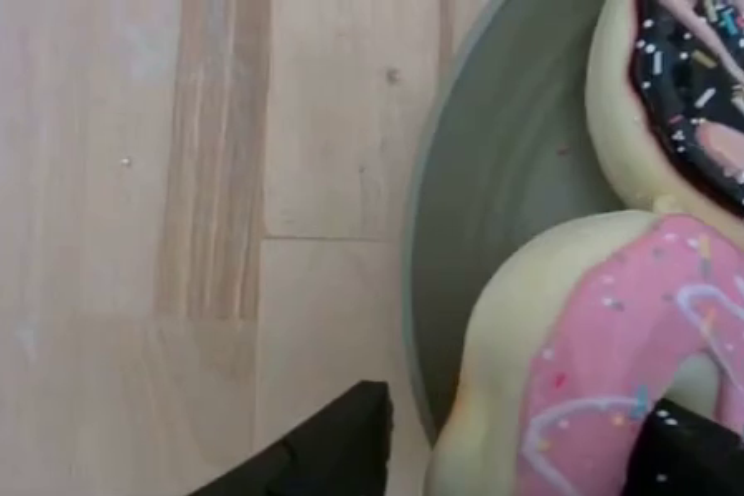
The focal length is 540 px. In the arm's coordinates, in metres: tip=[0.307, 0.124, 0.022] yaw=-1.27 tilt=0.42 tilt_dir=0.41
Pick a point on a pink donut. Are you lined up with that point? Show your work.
Pink donut: at (621, 413)
Spot straight below the gripper: (493, 393)
Offset right in the image ≈ 0.016 m
Offset up in the image ≈ 0.001 m
Image right, in the arm's axes = (cos(yaw), sin(yaw)) = (cos(-1.27), sin(-1.27)) = (0.296, -0.955)
Image up, in the arm's axes = (-sin(yaw), cos(yaw)) = (0.955, 0.296)
Move = offset right × image right + offset up × image up = 0.016 × (0.296, -0.955) + 0.001 × (0.955, 0.296) = (0.006, -0.015) m
New position = tip + move = (0.307, 0.124) + (0.006, -0.015) = (0.313, 0.109) m
Length of the move = √(0.006² + (-0.015)²) = 0.016 m
Lined up (within 0.02 m)? 0.016 < 0.02, so yes
